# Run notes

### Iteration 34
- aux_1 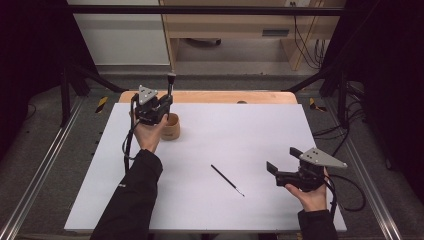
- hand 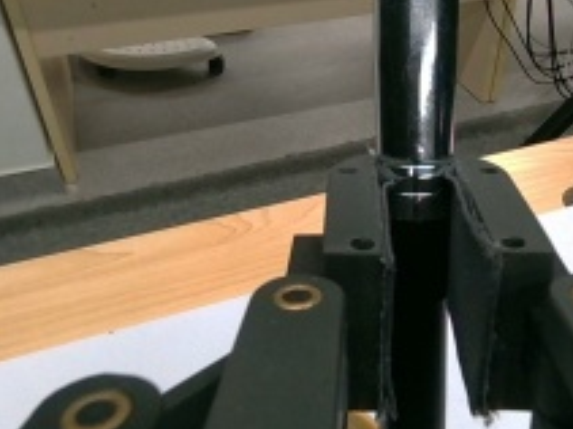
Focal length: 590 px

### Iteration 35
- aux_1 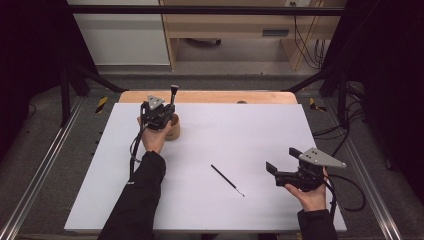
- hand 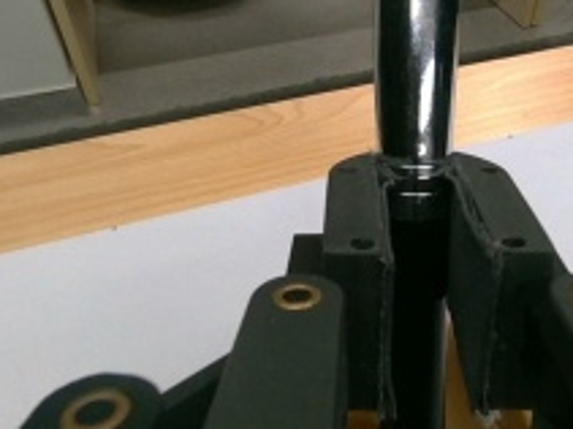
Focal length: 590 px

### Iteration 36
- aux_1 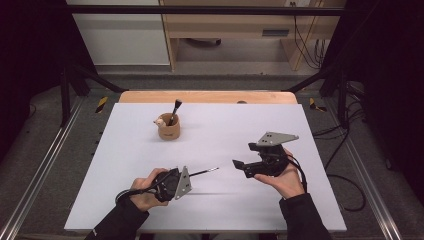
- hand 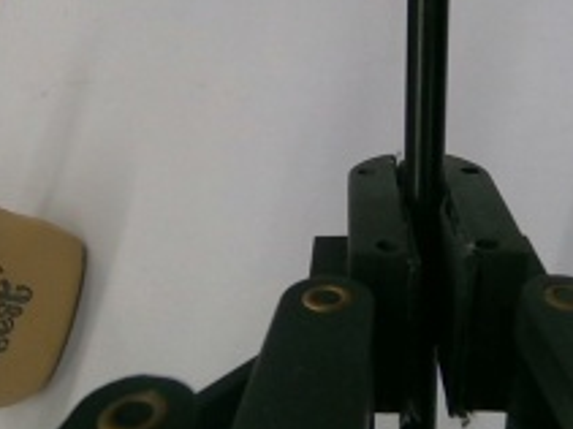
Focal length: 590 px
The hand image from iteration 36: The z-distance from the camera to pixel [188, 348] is 8.9 inches.
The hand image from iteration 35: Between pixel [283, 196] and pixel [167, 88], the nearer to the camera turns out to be pixel [283, 196].
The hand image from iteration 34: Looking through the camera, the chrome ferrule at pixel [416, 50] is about 3.2 inches away.
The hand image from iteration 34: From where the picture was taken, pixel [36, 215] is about 54.7 inches away.
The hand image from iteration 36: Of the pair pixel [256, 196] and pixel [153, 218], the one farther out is pixel [153, 218].
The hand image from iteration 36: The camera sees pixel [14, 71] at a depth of 13.9 inches.
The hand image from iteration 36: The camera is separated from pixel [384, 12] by 7.7 inches.
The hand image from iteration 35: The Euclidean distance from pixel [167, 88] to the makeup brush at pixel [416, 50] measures 56.0 inches.
